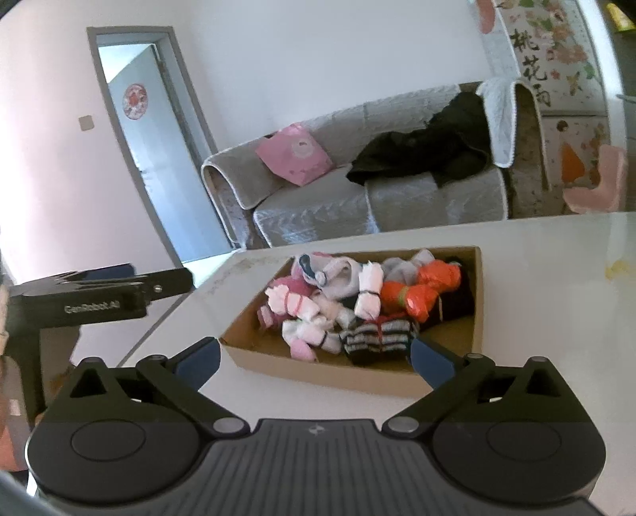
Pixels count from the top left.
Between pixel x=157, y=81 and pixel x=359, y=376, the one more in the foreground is pixel x=359, y=376.
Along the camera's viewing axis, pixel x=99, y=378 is 6.3 cm out.
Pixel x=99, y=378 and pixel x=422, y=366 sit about 11.4 cm from each other.
